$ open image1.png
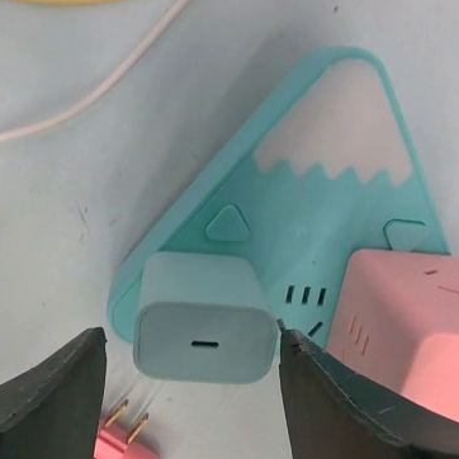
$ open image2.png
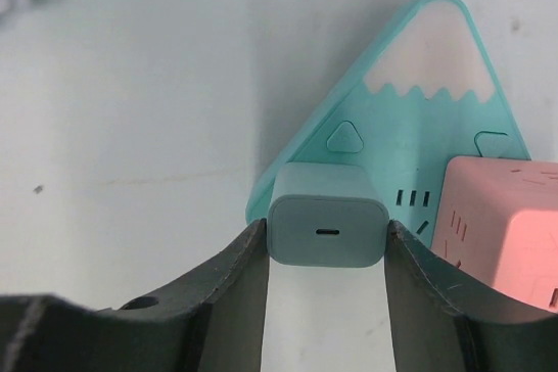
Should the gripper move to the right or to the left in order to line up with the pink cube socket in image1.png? right
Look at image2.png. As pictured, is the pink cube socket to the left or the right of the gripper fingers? right
